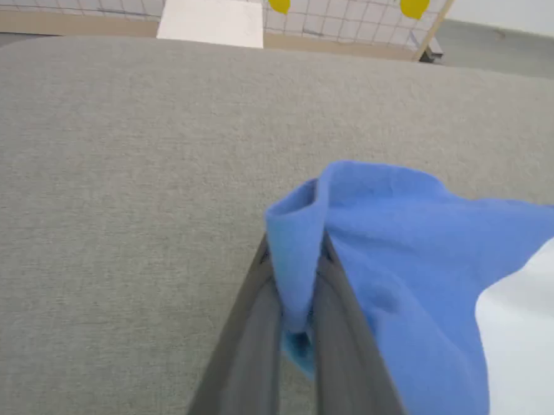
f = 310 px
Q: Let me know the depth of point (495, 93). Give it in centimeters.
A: ~32.6 cm
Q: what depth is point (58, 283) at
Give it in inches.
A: ~7.2 in
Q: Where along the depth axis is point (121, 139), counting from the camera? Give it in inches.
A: ~9.3 in
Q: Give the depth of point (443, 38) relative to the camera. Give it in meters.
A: ~1.010 m
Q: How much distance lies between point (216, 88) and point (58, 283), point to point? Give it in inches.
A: ~7.5 in
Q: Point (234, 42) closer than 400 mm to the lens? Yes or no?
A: no
